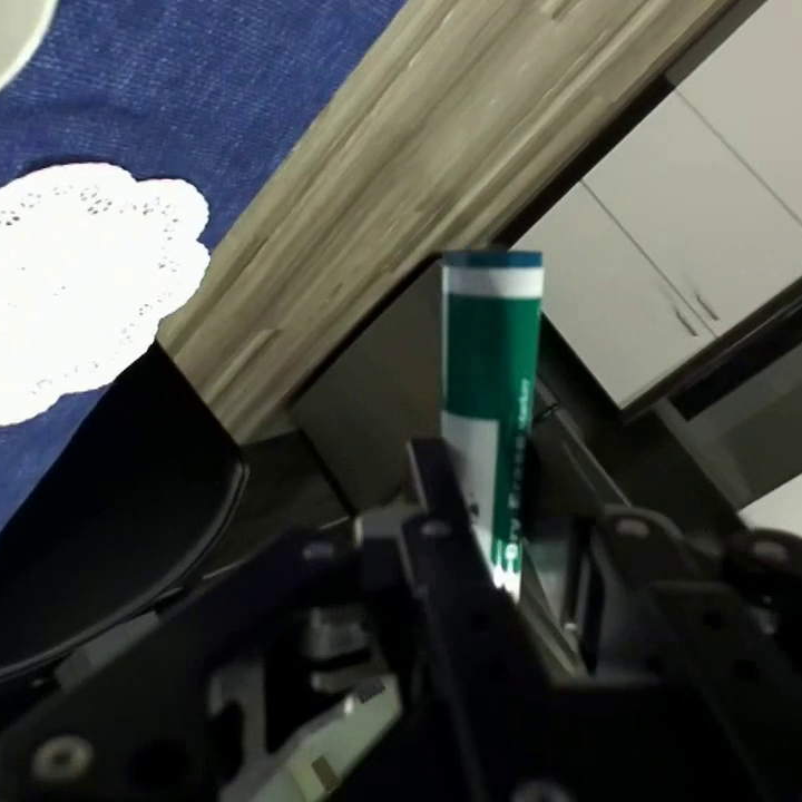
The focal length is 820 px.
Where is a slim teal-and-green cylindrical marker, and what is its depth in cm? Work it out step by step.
Pixel: (489, 276)
Endpoints: (441, 423), (529, 425)
Apparent size = sqrt((529 - 441)^2 + (425 - 423)^2) = 88 px
Real size ≈ 1.7 cm
Distance = focal length * real size / apparent size = 820 * 1.7 / 88 = 15.8 cm
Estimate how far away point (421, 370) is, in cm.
348.8
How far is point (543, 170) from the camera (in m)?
3.250
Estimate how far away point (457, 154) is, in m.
2.718
